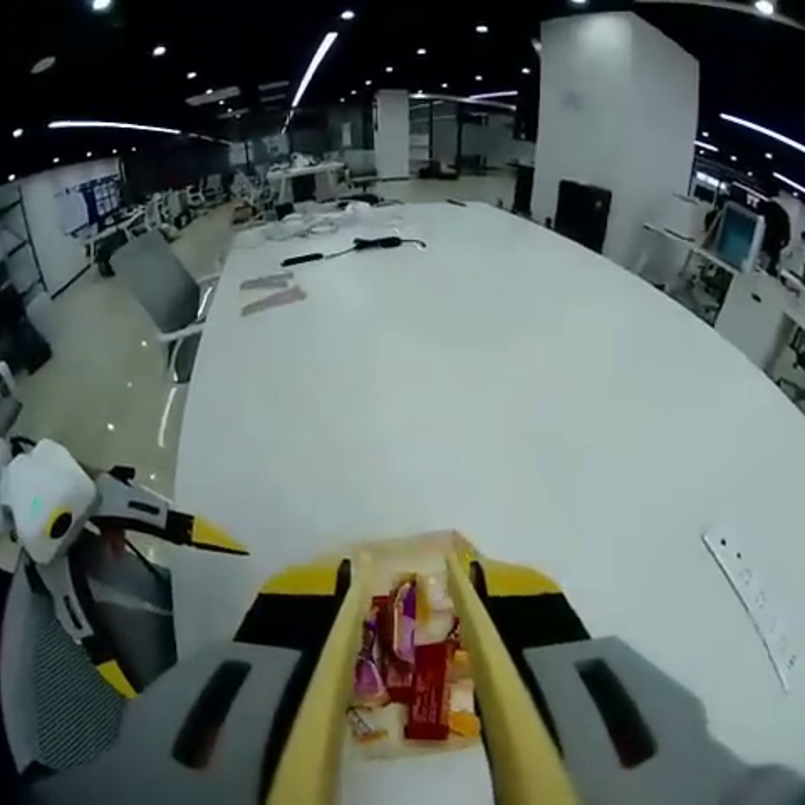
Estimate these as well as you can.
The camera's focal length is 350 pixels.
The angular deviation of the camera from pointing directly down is 47°.
